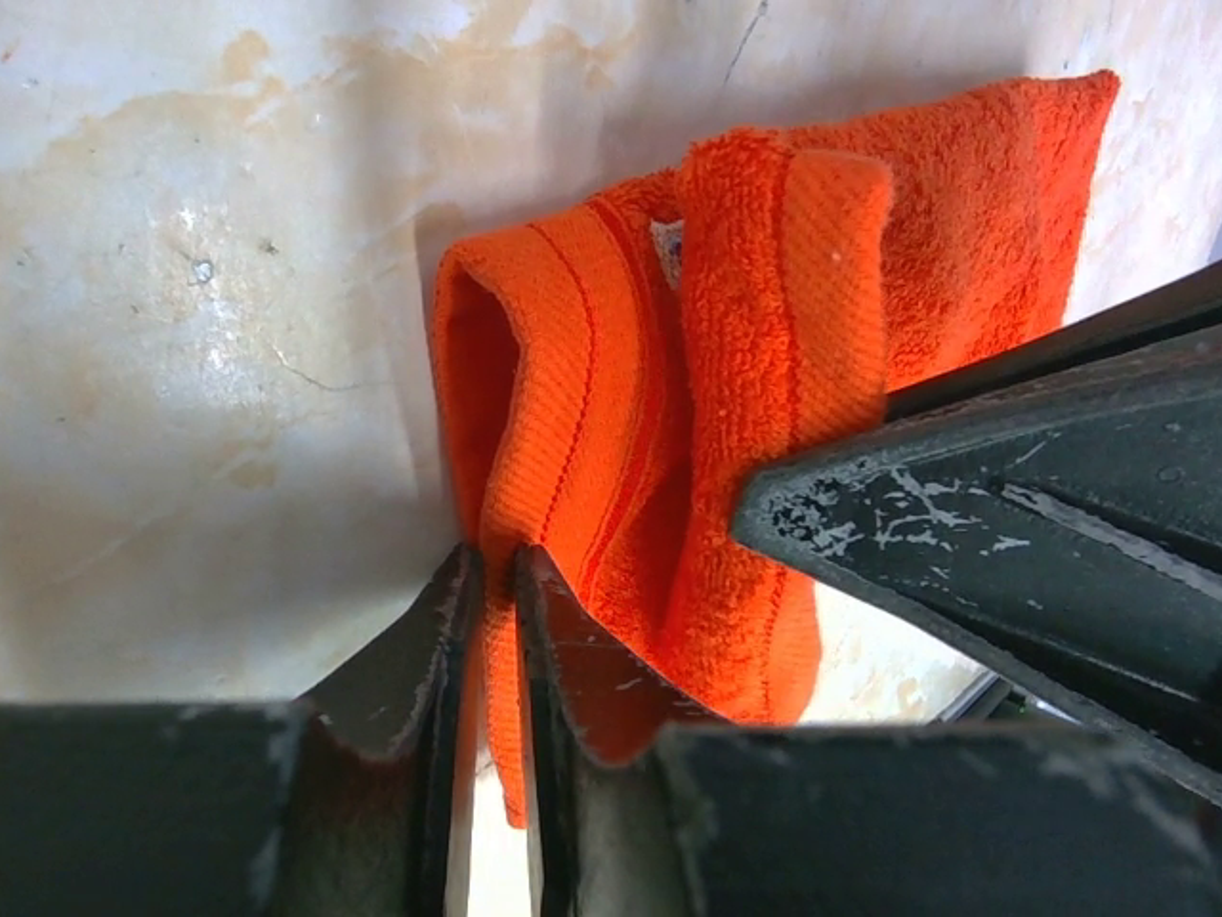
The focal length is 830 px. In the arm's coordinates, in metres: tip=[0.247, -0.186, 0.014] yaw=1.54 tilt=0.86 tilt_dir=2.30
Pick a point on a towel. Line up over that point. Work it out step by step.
Towel: pixel (743, 287)
Spot straight below the gripper: (475, 554)
Offset right in the picture ≈ 0.013 m
Offset up in the picture ≈ 0.051 m
Picture right, in the arm's axes = (cos(yaw), sin(yaw)) = (cos(1.54), sin(1.54)) = (0.031, 1.000)
Picture up, in the arm's axes = (-sin(yaw), cos(yaw)) = (-1.000, 0.031)
Move = offset right × picture right + offset up × picture up = 0.013 × (0.031, 1.000) + 0.051 × (-1.000, 0.031) = (-0.051, 0.015) m
Goal = tip + move = (0.247, -0.186) + (-0.051, 0.015) = (0.196, -0.171) m
Distance to move = √((-0.051)² + 0.015²) = 0.053 m
Lined up to begin with (within 0.02 m)? 0.053 ≥ 0.02, so no
